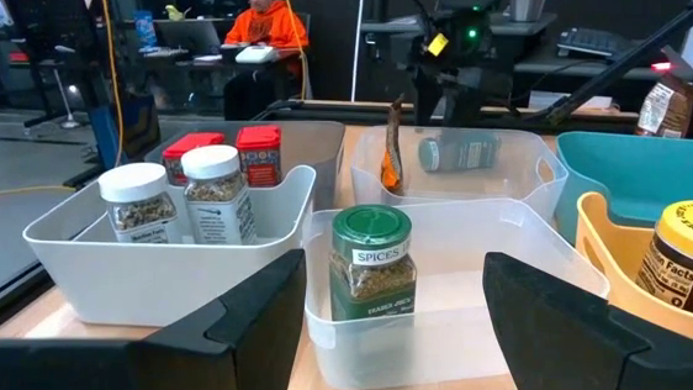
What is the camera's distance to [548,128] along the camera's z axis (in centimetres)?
68.4

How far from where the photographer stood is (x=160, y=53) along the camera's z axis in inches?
82.75

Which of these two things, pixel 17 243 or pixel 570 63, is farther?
pixel 17 243

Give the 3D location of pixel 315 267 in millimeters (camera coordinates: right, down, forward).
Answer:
(-26, 59, 327)

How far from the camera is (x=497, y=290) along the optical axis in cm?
9.6

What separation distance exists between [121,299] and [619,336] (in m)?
0.31

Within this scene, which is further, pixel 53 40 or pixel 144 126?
pixel 144 126

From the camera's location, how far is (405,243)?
0.21m

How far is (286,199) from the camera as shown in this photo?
38.2 centimetres

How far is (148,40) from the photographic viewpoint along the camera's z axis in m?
2.39

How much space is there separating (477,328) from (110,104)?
2701 mm

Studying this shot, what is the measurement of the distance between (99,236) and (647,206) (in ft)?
1.84

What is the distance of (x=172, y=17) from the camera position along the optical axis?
2.21 metres

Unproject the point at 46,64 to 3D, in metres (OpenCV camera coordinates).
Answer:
(-1.563, -0.676, 2.075)

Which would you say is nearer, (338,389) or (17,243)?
(338,389)

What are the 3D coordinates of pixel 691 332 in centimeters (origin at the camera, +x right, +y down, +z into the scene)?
(17.4, 6.9, 19.7)

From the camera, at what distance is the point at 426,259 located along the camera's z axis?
1.140 feet

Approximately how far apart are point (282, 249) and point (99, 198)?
205 millimetres

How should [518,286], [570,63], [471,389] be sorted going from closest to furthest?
[518,286]
[471,389]
[570,63]

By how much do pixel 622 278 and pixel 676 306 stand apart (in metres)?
0.03

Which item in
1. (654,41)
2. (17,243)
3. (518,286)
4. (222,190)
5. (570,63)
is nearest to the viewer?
(518,286)

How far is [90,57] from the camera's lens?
79.57 inches

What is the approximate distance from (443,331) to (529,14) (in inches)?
42.80
